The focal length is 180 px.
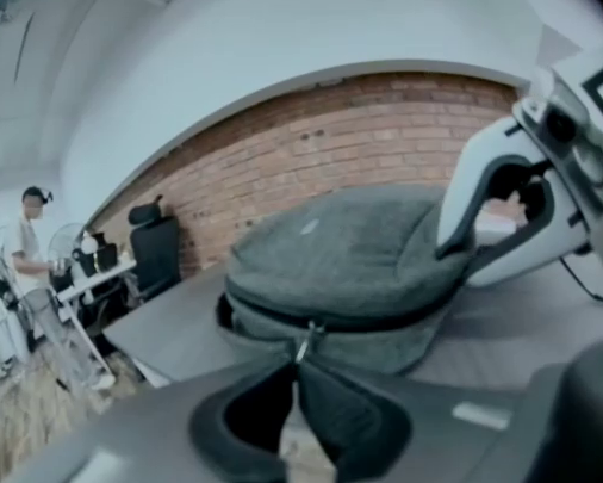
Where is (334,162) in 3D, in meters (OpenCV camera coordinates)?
(0.147, -0.355, 0.785)

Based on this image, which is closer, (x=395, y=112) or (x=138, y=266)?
(x=395, y=112)

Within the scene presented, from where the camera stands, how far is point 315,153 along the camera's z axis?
2.608 ft

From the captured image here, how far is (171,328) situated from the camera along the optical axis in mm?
229

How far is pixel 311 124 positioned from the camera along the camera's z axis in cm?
76.4

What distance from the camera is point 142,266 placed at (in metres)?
1.004

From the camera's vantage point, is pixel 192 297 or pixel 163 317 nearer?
pixel 163 317

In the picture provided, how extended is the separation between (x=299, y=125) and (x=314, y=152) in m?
0.144

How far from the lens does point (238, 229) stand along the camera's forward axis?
997 millimetres

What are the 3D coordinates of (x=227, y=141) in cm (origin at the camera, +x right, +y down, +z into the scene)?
(-39.2, -55.3, 88.2)

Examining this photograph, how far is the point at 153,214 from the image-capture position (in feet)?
3.256

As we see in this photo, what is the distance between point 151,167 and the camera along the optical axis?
1063mm

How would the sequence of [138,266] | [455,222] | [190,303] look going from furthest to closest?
[138,266] → [190,303] → [455,222]

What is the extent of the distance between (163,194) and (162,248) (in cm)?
41.2

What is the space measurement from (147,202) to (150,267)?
1.873 ft

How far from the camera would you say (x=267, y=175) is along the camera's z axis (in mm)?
878

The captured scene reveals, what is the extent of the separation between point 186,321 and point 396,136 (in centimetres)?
94.7
